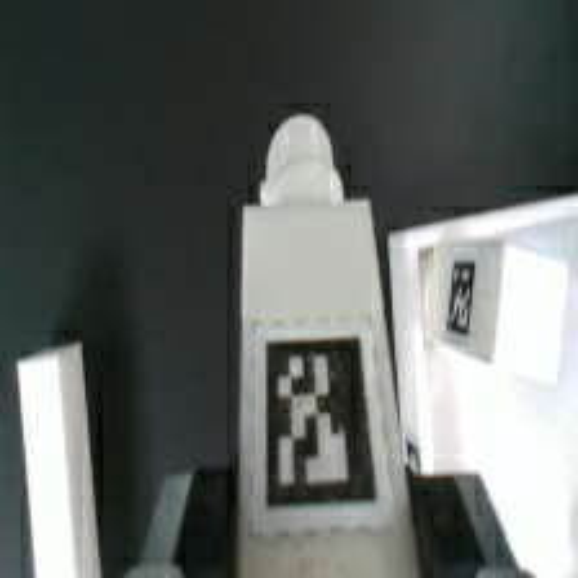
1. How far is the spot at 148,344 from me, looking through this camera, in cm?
24.8 centimeters.
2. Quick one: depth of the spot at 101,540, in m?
0.246 meters.
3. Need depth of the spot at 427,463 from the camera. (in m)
0.229 meters.
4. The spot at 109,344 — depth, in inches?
9.7 inches.
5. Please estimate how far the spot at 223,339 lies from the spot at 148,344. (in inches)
1.8 inches.
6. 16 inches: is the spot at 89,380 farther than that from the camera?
No.
